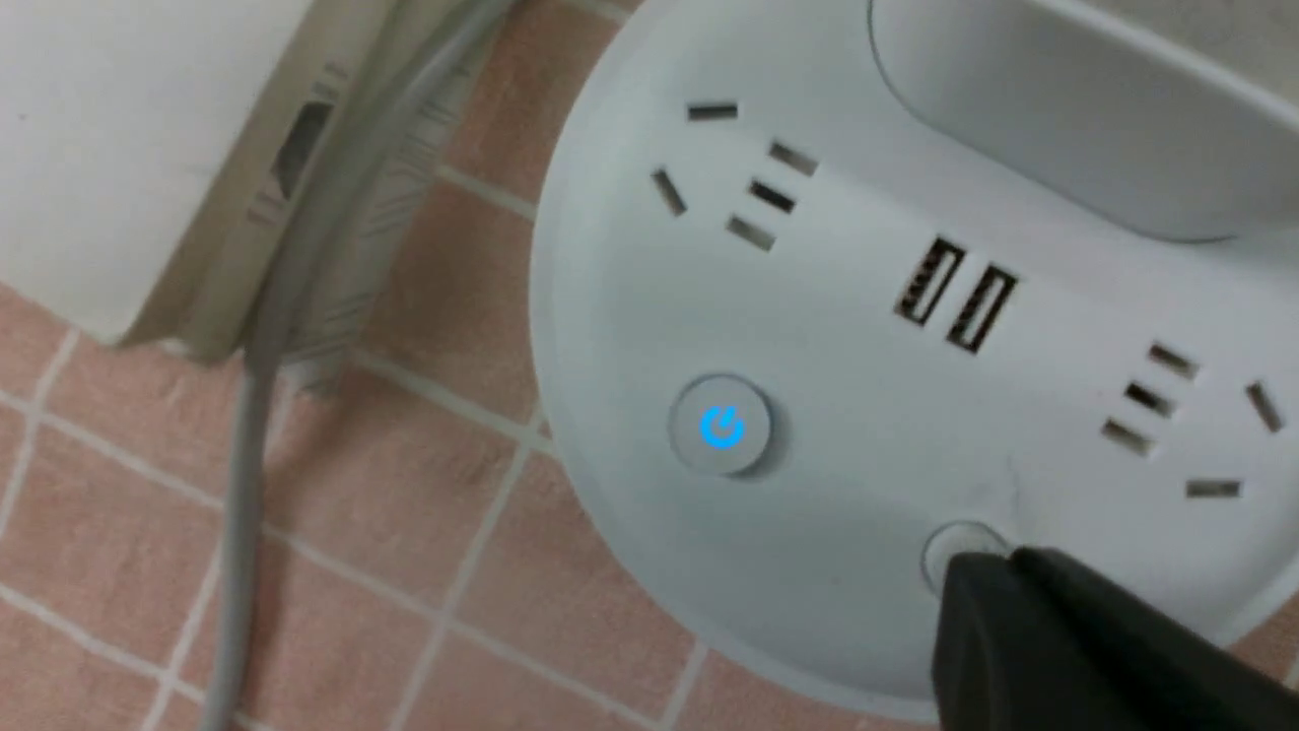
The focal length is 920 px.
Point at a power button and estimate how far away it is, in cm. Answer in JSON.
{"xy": [719, 424], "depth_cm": 15.0}
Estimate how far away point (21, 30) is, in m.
0.151
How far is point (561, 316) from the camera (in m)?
0.157
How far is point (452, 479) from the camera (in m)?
0.186
